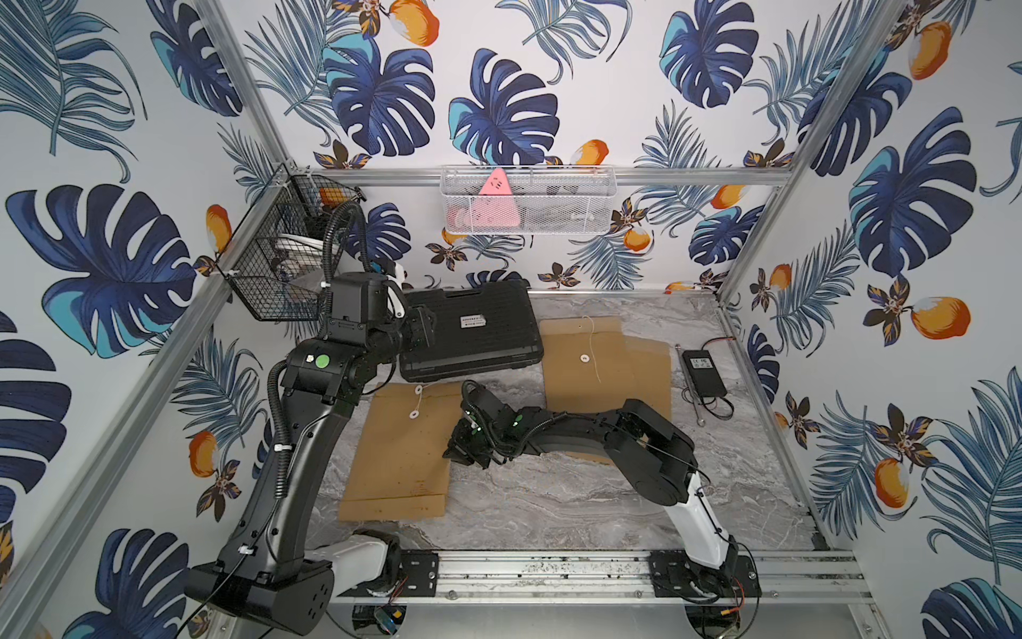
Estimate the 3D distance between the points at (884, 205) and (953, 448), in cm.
42.6
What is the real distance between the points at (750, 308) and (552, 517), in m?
0.823
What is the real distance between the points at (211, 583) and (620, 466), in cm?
45.4
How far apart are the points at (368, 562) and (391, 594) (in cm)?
18.2
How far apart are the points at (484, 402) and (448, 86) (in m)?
0.644
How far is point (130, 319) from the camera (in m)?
0.567
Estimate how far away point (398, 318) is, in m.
0.595
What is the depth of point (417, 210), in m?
1.057
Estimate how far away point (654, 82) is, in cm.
80.9
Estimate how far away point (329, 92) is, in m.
0.822
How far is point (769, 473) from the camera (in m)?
0.888
